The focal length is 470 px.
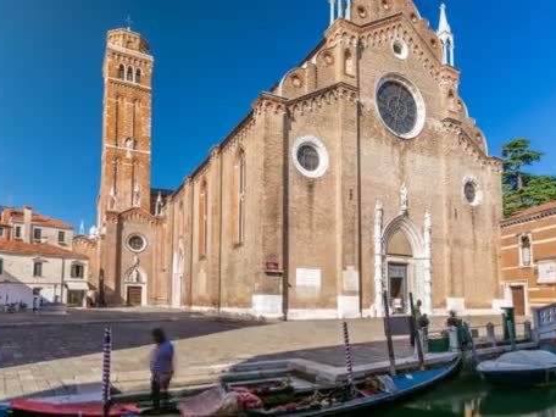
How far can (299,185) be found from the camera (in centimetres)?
2154

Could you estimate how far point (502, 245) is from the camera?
1066 inches

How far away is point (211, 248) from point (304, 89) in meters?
10.5

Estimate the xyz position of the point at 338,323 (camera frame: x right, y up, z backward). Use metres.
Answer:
(2.44, -4.65, -18.92)

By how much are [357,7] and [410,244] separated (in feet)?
41.9

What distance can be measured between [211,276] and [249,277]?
242 inches

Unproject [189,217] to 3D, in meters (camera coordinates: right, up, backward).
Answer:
(-6.31, -0.65, -33.96)

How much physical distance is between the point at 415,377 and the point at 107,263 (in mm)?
34240

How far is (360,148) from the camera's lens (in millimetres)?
23403

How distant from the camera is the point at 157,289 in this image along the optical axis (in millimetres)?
40874

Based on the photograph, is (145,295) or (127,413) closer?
(127,413)

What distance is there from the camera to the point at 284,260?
2043cm

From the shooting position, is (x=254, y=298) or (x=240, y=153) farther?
(x=240, y=153)

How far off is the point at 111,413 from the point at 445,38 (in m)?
28.8

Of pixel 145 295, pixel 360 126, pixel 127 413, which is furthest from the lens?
pixel 145 295

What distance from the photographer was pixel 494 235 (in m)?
27.2

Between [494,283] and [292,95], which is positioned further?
[494,283]

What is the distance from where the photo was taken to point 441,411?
8699 mm

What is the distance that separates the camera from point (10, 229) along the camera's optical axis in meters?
45.3

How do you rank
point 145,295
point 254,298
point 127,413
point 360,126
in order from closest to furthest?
point 127,413 → point 254,298 → point 360,126 → point 145,295

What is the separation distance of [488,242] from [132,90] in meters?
36.4

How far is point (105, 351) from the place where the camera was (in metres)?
6.42

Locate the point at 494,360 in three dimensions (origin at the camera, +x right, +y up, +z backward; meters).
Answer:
(5.36, -3.76, -11.45)
